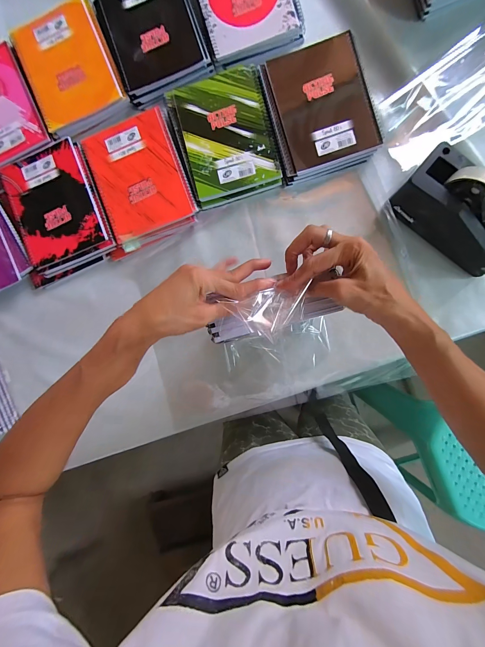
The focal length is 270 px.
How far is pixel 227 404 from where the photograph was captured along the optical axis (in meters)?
0.495

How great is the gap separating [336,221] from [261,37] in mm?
339

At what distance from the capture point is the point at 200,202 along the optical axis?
0.484m

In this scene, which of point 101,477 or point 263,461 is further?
point 101,477

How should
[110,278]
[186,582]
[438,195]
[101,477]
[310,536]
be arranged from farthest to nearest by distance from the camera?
[101,477] > [110,278] > [438,195] > [310,536] > [186,582]

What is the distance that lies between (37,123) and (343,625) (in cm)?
78.5

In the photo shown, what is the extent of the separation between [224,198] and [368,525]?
496 millimetres

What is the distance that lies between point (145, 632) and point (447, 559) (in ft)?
0.732

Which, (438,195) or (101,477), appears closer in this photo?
(438,195)

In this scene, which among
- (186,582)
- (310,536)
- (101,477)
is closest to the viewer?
(186,582)

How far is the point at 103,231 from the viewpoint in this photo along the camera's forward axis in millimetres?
487

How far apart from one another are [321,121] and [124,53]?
375 millimetres

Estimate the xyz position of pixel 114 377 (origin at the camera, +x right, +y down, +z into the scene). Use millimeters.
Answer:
(-125, 52, 265)

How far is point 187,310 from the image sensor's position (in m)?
0.257

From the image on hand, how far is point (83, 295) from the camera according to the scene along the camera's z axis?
1.748 ft

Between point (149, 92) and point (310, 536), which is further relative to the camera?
point (149, 92)

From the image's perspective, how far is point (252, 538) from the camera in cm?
25.1

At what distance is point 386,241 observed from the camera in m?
0.483

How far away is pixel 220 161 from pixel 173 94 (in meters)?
0.147

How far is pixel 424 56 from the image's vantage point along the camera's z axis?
0.465m

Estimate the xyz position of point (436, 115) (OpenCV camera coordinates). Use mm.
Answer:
(325, -348, 453)

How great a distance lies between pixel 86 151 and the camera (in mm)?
490

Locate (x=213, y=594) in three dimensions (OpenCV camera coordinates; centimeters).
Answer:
(-2.2, 21.0, 21.0)
